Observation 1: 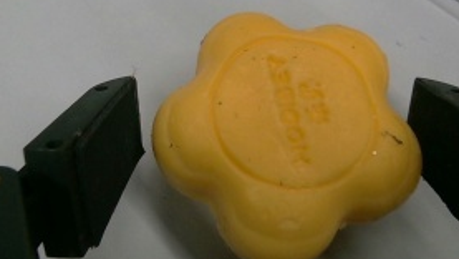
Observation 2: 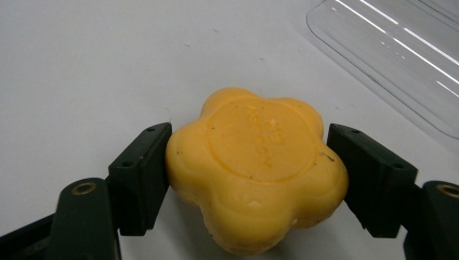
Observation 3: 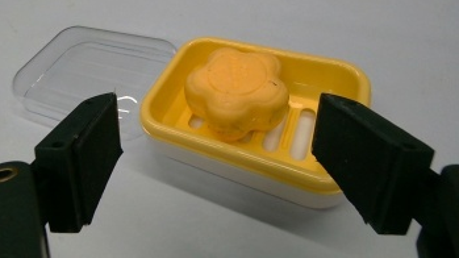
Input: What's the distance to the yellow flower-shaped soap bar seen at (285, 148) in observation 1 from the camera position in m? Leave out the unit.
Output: 0.080
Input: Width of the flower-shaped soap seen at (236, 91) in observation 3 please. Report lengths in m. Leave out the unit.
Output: 0.061
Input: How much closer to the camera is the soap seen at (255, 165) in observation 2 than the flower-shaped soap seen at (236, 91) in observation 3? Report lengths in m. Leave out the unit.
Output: 0.097
